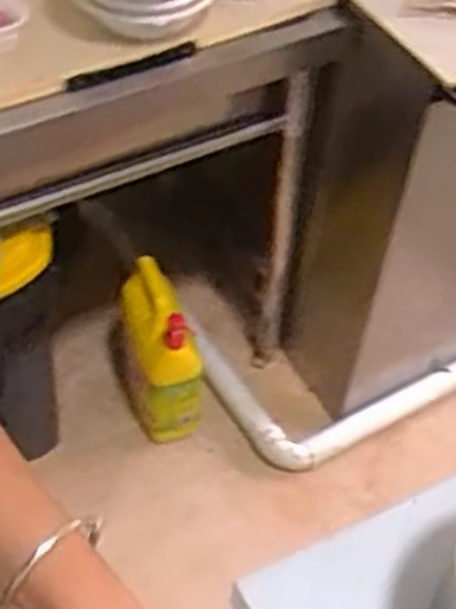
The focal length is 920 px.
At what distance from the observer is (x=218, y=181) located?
1642 millimetres

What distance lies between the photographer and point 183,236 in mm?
1770

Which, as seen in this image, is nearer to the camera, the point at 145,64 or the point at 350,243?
the point at 145,64

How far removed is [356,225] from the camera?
1465 mm

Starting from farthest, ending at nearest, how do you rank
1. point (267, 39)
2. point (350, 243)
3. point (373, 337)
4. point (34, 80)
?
1. point (373, 337)
2. point (350, 243)
3. point (267, 39)
4. point (34, 80)

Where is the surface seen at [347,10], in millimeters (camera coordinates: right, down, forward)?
(154, -375, 1200)

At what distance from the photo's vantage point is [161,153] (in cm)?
125.2

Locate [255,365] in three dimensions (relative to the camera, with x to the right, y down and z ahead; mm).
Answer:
(55, 121, 1805)

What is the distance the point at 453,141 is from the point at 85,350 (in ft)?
2.511

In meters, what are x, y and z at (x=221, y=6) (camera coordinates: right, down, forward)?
(-0.009, -0.385, 1.218)

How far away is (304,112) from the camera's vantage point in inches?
52.62

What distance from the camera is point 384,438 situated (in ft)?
5.503

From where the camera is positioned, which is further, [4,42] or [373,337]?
[373,337]

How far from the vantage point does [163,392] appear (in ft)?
5.102

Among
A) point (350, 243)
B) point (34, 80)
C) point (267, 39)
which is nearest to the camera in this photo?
point (34, 80)

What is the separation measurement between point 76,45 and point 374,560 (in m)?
0.695

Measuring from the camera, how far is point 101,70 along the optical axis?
1.078 meters

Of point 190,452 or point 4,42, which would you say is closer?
point 4,42

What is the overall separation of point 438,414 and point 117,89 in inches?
36.38

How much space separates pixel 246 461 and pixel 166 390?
0.234m

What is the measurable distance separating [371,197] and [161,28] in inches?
17.44

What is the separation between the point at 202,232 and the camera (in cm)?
174.2

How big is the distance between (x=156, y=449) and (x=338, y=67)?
80.0 cm
